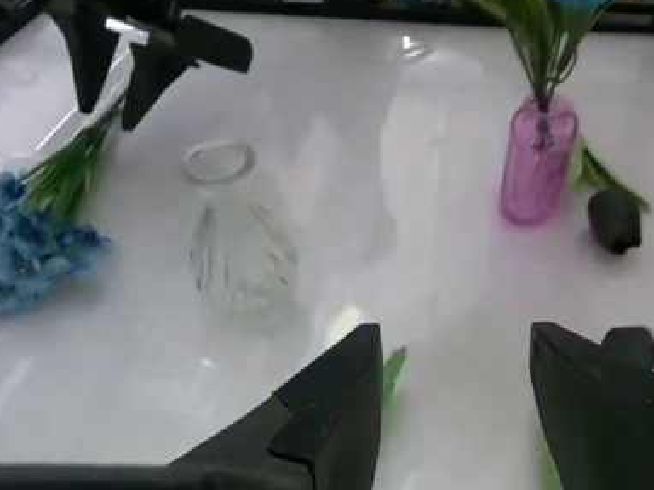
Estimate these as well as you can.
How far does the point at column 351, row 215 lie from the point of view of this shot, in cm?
41.6
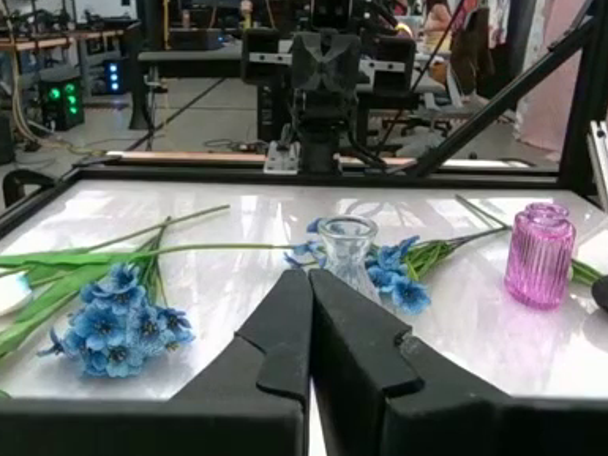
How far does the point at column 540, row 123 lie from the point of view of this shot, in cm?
436.7
